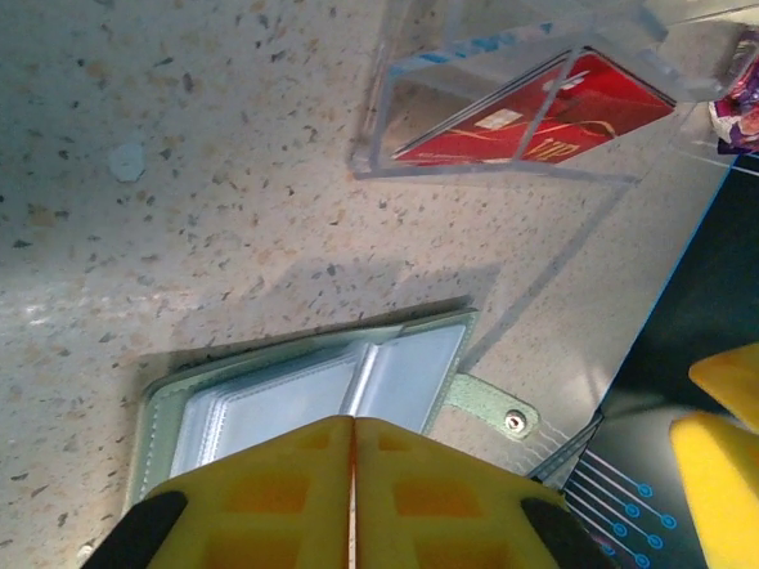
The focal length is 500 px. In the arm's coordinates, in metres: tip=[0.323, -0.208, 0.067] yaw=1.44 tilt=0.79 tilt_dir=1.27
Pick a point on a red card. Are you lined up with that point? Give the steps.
Red card: at (602, 102)
Spot straight below the gripper: (200, 306)
Gap right in the picture ≈ 0.103 m
Gap up in the picture ≈ 0.040 m
Picture right, in the arm's axes = (cos(yaw), sin(yaw)) = (cos(1.44), sin(1.44)) = (0.130, 0.991)
Picture up, in the arm's axes = (-sin(yaw), cos(yaw)) = (-0.991, 0.130)
Move = gap right · picture right + gap up · picture up = 0.103 · (0.130, 0.991) + 0.040 · (-0.991, 0.130) = (-0.026, 0.107) m
Goal = tip + move = (0.323, -0.208) + (-0.026, 0.107) = (0.297, -0.101) m
Length of the move = √((-0.026)² + 0.107²) = 0.110 m
Lined up (within 0.02 m)? 0.110 ≥ 0.02, so no
